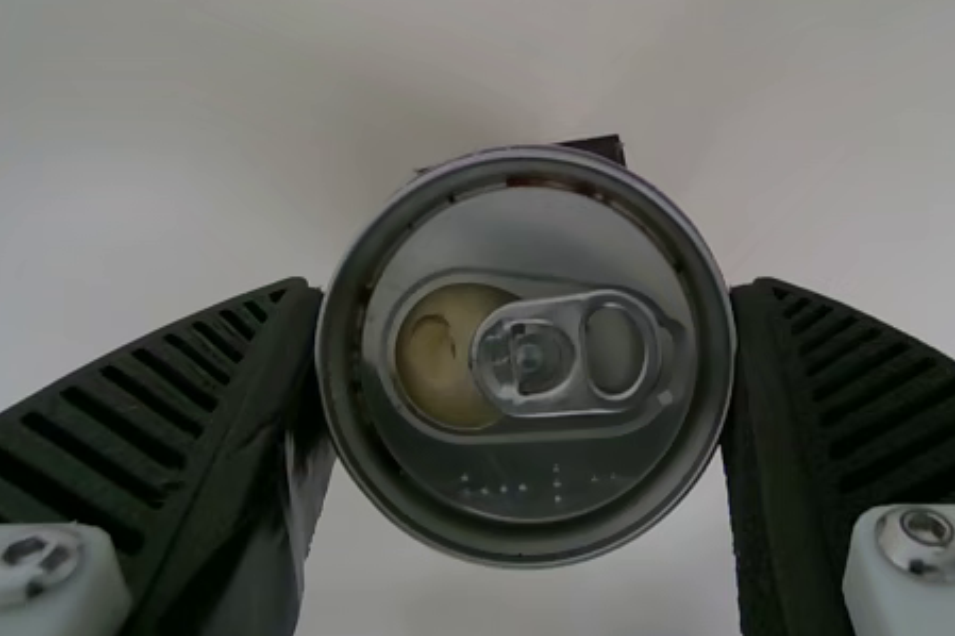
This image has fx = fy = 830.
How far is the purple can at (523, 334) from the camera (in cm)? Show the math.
True size ≈ 5.6 cm
Opposite edges: (484, 151), (572, 563)
Size in pixels = √((572 - 484)² + (563 - 151)²) = 421 px
Distance from the camera = focal length · true size / size in pixels = 830 · 5.6 / 421 = 11.0 cm
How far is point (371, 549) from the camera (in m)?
0.281
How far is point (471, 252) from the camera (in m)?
0.114
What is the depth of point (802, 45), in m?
0.290
